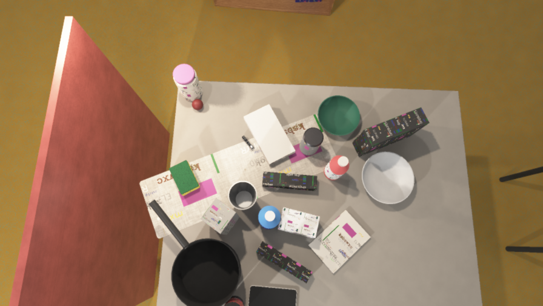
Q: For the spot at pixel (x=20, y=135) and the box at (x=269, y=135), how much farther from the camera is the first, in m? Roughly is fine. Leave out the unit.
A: 0.74
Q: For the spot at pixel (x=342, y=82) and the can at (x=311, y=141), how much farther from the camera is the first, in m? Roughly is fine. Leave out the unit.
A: 0.98
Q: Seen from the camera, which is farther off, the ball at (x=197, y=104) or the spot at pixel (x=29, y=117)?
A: spot at pixel (x=29, y=117)
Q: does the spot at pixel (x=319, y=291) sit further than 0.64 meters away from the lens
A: yes
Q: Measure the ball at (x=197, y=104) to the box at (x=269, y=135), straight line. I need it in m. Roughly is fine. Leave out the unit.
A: 0.28
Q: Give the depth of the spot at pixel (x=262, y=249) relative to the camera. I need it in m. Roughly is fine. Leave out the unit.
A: 1.11
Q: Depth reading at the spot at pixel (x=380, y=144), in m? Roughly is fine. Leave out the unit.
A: 1.14
